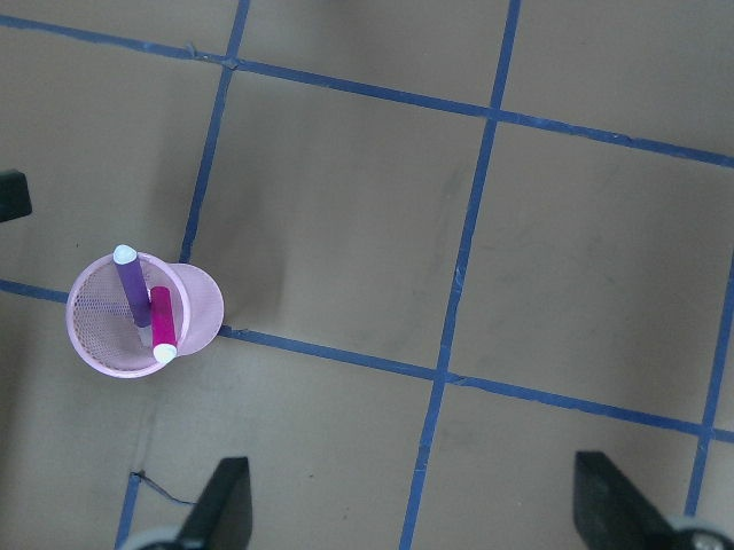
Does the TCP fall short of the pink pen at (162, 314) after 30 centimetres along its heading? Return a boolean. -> False
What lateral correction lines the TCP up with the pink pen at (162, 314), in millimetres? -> Looks like 164 millimetres to the left.
